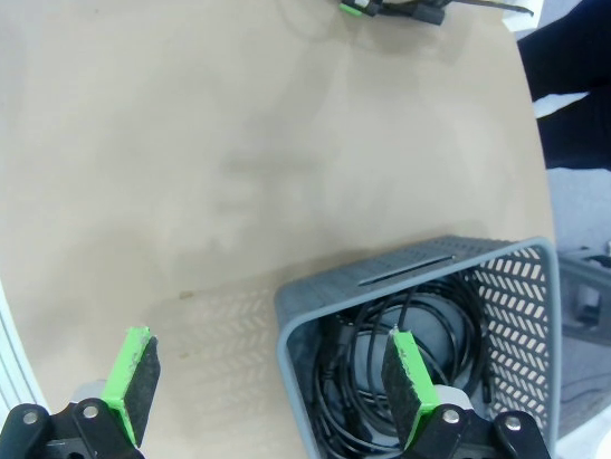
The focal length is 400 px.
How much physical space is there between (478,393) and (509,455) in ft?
1.30

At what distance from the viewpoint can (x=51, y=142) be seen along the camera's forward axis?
1.052 ft

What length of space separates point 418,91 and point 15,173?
1.310 ft

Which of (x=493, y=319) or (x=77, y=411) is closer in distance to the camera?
(x=77, y=411)

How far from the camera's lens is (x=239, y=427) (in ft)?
1.23

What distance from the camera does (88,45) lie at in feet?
1.04

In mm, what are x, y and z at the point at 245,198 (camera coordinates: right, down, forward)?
(-53, -28, 356)

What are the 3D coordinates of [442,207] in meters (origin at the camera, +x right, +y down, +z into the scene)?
(0.136, -0.022, 0.389)

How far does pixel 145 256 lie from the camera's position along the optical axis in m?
0.35

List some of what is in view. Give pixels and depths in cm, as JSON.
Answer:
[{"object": "grey basket", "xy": [534, 274], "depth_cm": 30.0}]

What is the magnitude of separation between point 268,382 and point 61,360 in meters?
0.21

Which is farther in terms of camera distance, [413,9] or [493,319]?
[493,319]

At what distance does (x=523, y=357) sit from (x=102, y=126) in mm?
444

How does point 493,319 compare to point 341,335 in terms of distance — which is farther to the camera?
point 493,319

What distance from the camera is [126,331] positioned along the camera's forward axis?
1.139 feet

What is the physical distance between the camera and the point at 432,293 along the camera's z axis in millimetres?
385

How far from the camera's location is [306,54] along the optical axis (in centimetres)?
35.3

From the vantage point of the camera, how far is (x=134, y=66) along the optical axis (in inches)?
12.91
